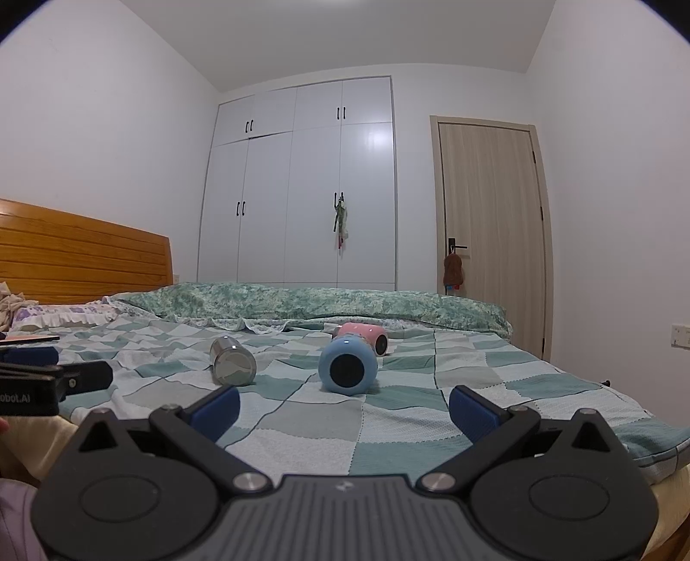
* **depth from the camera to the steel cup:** 0.43 m
